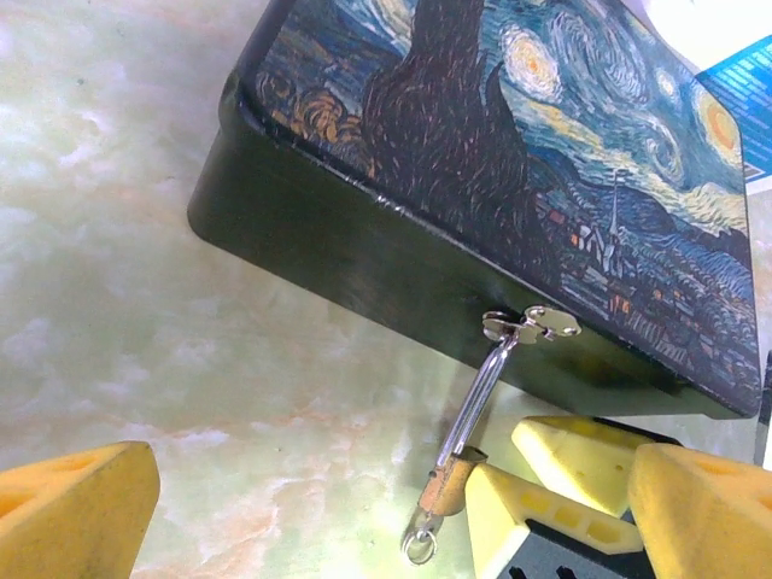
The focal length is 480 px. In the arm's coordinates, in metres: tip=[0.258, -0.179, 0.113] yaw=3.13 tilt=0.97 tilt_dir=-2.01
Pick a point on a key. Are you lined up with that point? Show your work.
Key: pixel (421, 543)
Where the gripper would land, going straight down: (253, 443)
Gap right in the picture ≈ 0.075 m
Gap up in the picture ≈ -0.039 m
Picture right, in the arm's axes = (cos(yaw), sin(yaw)) = (cos(3.13), sin(3.13)) = (-1.000, 0.012)
Picture up, in the arm's axes = (-sin(yaw), cos(yaw)) = (-0.012, -1.000)
Move = gap right × picture right + gap up × picture up = 0.075 × (-1.000, 0.012) + (-0.039) × (-0.012, -1.000) = (-0.075, 0.040) m
New position = tip + move = (0.258, -0.179) + (-0.075, 0.040) = (0.183, -0.139) m
Distance to move = √((-0.075)² + 0.040²) = 0.085 m
Lined up (within 0.02 m)? 0.085 ≥ 0.02, so no
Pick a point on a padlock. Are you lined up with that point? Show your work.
Padlock: pixel (449, 483)
Where the gripper would land, going straight down: (253, 443)
Gap right in the picture ≈ 0.074 m
Gap up in the picture ≈ -0.014 m
Picture right, in the arm's axes = (cos(yaw), sin(yaw)) = (cos(3.13), sin(3.13)) = (-1.000, 0.012)
Picture up, in the arm's axes = (-sin(yaw), cos(yaw)) = (-0.012, -1.000)
Move = gap right × picture right + gap up × picture up = 0.074 × (-1.000, 0.012) + (-0.014) × (-0.012, -1.000) = (-0.074, 0.015) m
New position = tip + move = (0.258, -0.179) + (-0.074, 0.015) = (0.184, -0.164) m
Distance to move = √((-0.074)² + 0.015²) = 0.076 m
Lined up (within 0.02 m)? 0.076 ≥ 0.02, so no
